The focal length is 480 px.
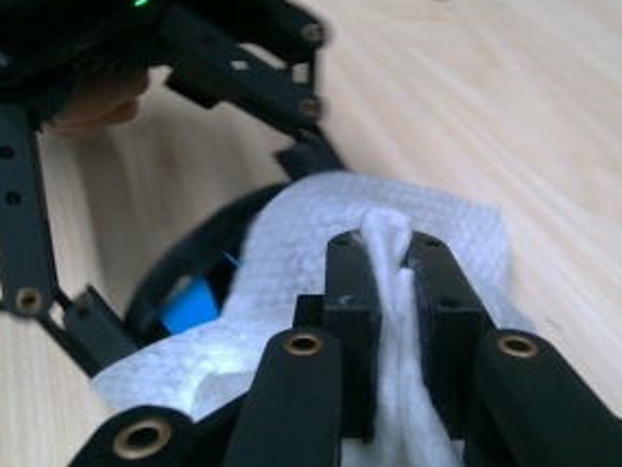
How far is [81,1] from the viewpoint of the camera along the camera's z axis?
0.11 metres

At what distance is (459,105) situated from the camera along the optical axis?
20.9cm

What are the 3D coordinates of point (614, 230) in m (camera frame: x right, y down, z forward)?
(0.109, -0.001, 0.164)

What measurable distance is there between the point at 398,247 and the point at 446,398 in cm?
3.5

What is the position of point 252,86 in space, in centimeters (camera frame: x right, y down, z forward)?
(-1.6, -4.1, 13.2)

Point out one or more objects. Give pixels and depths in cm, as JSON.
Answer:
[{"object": "bunched white wipe", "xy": [300, 256], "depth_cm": 11.2}]

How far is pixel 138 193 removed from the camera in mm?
202

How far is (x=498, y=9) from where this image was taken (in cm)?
24.7

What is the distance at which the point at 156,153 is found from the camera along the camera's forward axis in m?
0.21

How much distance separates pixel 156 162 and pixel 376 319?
16.3 cm

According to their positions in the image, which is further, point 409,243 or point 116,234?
point 116,234

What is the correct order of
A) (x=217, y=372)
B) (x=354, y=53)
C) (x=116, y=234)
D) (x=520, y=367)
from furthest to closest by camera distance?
(x=354, y=53) > (x=116, y=234) > (x=217, y=372) > (x=520, y=367)

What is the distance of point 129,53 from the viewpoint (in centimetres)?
12.6

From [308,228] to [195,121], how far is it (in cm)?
12.9

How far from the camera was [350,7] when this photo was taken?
0.26 m

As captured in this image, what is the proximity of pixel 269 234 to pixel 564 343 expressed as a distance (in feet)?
0.33

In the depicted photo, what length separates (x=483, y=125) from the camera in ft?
0.66

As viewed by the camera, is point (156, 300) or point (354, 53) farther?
point (354, 53)
